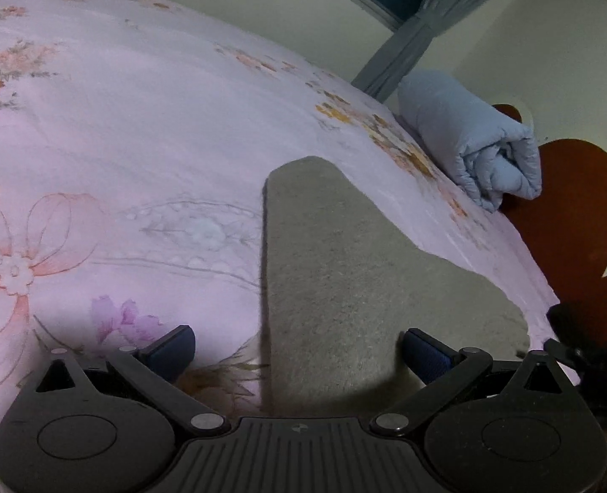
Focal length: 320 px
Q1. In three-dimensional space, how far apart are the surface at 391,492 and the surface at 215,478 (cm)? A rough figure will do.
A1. 3 cm

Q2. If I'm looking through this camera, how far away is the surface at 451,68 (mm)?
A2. 1668 mm

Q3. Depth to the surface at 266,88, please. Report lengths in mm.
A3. 483 mm

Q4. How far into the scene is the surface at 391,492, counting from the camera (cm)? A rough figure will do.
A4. 4 cm

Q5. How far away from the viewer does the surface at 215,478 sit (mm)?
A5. 43 mm

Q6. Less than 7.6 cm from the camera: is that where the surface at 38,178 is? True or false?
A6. False

